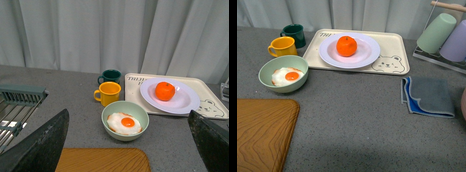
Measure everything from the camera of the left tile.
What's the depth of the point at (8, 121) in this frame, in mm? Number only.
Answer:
523
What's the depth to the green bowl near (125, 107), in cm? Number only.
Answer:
46.8
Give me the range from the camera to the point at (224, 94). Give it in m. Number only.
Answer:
0.624
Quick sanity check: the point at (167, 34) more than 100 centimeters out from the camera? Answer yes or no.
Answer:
no
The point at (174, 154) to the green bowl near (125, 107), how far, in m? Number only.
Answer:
0.191
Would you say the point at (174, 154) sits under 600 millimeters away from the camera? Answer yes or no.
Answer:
yes
